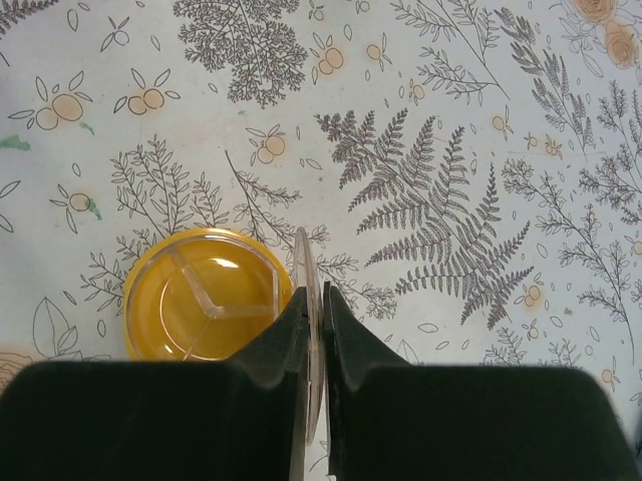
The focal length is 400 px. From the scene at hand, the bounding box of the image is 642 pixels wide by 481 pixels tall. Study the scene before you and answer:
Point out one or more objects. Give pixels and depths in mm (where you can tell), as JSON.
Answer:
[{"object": "amber dish", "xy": [206, 301], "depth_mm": 181}, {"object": "thin clear disc", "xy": [304, 262]}]

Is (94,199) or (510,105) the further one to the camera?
(510,105)

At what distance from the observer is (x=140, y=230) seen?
0.592 feet

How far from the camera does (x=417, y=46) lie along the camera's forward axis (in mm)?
226

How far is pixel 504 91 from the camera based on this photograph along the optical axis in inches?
9.50

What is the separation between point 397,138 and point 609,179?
15.7 centimetres

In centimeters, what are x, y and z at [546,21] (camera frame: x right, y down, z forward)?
(14.7, -14.6, 25.4)

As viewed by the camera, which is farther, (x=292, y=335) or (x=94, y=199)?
(x=94, y=199)

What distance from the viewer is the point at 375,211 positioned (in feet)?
0.699

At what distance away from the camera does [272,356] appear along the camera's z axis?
84 millimetres

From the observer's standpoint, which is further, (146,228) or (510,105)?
(510,105)

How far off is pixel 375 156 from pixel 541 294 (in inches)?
5.27

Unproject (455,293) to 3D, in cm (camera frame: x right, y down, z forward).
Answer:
(7.7, 2.7, 22.4)

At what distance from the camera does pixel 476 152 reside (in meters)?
0.233

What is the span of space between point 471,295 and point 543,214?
0.072 meters

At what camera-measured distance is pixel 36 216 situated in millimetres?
169

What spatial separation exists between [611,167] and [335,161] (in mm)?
195

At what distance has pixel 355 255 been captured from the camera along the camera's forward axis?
0.209 meters
